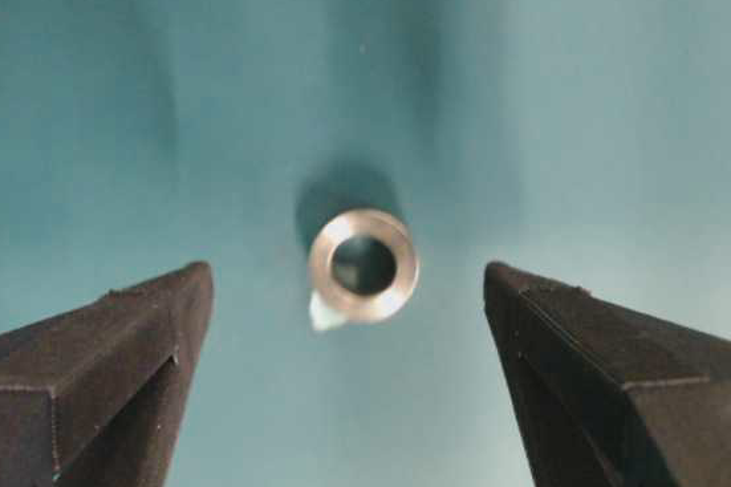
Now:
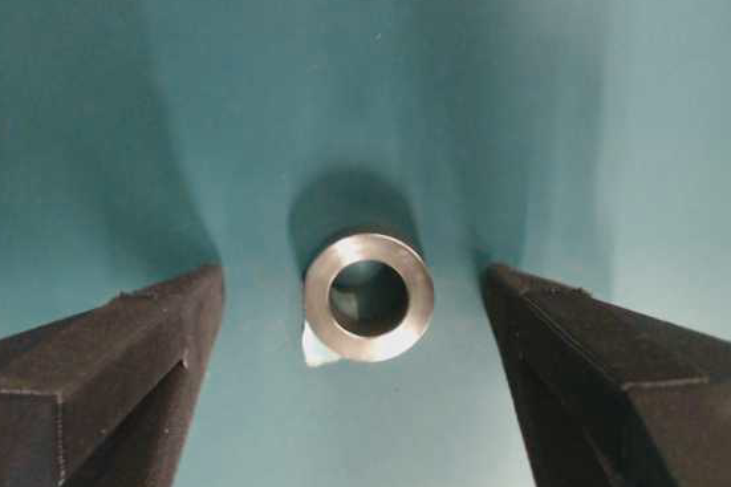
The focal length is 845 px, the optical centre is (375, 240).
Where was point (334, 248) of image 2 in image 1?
[333, 227]
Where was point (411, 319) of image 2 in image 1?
[400, 283]
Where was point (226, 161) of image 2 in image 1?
[239, 157]
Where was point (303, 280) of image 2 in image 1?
[308, 254]
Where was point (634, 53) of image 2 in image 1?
[575, 51]
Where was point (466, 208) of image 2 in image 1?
[441, 188]
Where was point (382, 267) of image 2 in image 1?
[373, 241]
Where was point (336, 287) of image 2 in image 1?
[336, 258]
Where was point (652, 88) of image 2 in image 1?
[591, 80]
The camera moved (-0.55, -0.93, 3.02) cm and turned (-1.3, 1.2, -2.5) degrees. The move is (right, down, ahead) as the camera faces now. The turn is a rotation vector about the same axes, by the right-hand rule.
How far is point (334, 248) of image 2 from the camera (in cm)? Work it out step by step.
Match in image 1: (333, 227)
Lens distortion: small
Corrected for the turn = (333, 227) rotated by (1.3, -1.2, 2.5) degrees = (316, 206)
Parallax in y = 206 − 248 = -42 px
Pixels from centre = 206 − 240 = -34 px
Depth = (focal length × move down − pixels from centre × move ahead) / parallax = (845 × (-0.93) − (-34) × 3.02) / (-42) = (-785.85 − (-102.68)) / (-42) = -683.17 / (-42) = 16.3 cm
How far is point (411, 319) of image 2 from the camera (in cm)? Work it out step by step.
Match in image 1: (400, 283)
Lens distortion: small
Corrected for the turn = (400, 283) rotated by (1.3, -1.2, 2.5) degrees = (381, 264)
Parallax in y = 264 − 319 = -55 px
Pixels from centre = 264 − 240 = 24 px
Depth = (focal length × move down − pixels from centre × move ahead) / parallax = (845 × (-0.93) − 24 × 3.02) / (-55) = (-785.85 − 72.48) / (-55) = -858.33 / (-55) = 15.6 cm
